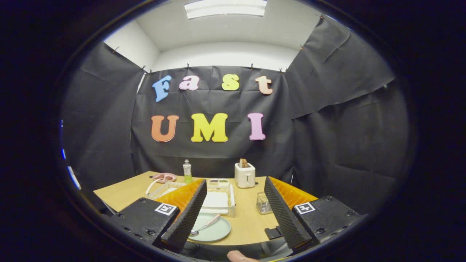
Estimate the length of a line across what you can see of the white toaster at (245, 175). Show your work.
Actual size ≈ 13.7 cm
Endpoints: (234, 175), (255, 175)
Apparent size = 255 − 234 = 21 px
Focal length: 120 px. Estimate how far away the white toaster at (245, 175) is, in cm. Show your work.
Depth = focal length × actual size / apparent size = 120 × 13.7 / 21 = 78.3 cm
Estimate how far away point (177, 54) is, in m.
1.132
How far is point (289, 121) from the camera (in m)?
1.166
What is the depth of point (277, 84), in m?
1.213
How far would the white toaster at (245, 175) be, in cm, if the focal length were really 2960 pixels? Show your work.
Depth = focal length × actual size / apparent size = 2960 × 13.7 / 21 = 1931.0 cm
